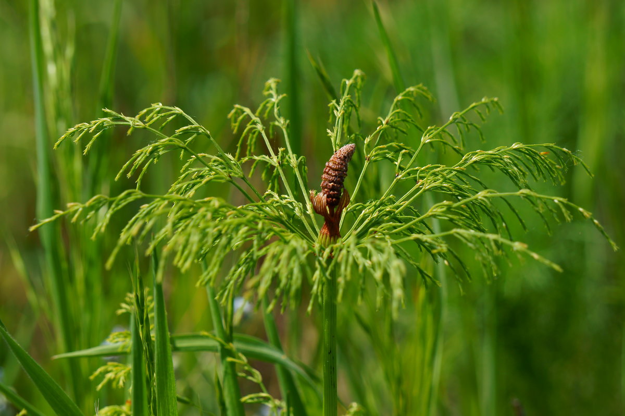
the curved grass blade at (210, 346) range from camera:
28 cm
